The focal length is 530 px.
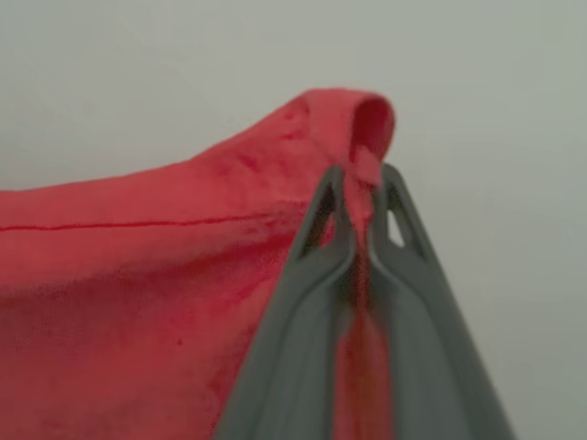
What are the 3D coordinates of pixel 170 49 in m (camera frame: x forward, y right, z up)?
(0.288, -0.068, 0.094)

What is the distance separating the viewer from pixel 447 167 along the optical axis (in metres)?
0.282

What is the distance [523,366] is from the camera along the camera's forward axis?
0.331 m

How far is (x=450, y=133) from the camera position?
27.3 centimetres

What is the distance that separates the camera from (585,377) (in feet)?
1.065

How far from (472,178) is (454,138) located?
1.00 inches

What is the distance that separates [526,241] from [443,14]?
0.137m

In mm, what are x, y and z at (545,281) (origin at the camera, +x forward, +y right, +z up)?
(300, 148, -36)

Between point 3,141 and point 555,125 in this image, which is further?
point 3,141

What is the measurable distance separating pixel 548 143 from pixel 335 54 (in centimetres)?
12.4

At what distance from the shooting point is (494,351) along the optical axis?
332mm

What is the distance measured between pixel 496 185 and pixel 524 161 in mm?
20

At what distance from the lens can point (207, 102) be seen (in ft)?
0.973

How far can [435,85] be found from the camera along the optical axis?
0.264 m

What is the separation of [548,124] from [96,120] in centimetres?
25.6

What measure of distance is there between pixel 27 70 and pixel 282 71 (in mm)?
152

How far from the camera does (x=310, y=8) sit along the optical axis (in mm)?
263

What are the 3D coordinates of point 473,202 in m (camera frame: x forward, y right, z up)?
(0.288, 0.102, 0.010)

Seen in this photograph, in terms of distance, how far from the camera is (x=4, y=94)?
0.323m
